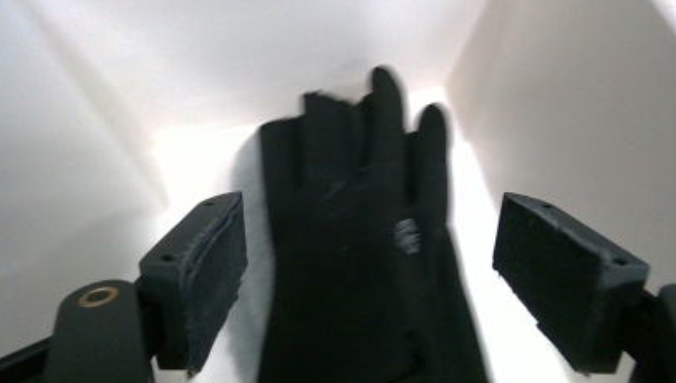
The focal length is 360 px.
[request] For this image, is the spot at x=267, y=42 less than 100 millimetres away from the camera? Answer yes or no.
[reply] no
[request] distance camera the spot at x=229, y=179
In millimeters, please. No need to be exact. Say it as you would aloud.
[reply] two hundred forty-two millimetres
[request] For the log: distance between the bin floor at x=194, y=159 and the glove at x=362, y=259 in millimeters? No need to be exact. Say it as you would aloud.
[reply] one hundred thirty-four millimetres
[request] In this picture, how far from the camera is the glove at x=362, y=259 in millimeters? No need to be exact. Say it as you would aloud.
[reply] two hundred three millimetres
[request] Could you tell me how far apart the spot at x=438, y=75 and the spot at x=267, y=42 really are in millimeters? No need to be exact. Say it as you would aloud.
[reply] one hundred twenty-three millimetres
